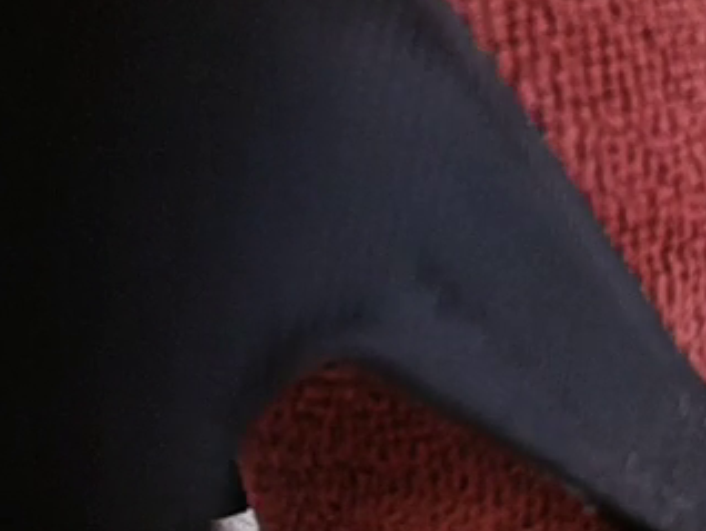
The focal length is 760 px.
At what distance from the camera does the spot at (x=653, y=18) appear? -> ~0.067 metres
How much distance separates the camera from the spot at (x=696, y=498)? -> ~0.052 metres
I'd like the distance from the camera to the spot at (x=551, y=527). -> ~0.070 metres
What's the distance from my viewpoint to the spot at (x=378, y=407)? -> ~0.072 metres
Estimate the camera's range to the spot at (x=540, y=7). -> ~0.066 metres
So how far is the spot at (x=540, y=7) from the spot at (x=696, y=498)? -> ~0.046 metres
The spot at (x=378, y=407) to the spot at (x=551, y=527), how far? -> ~0.021 metres
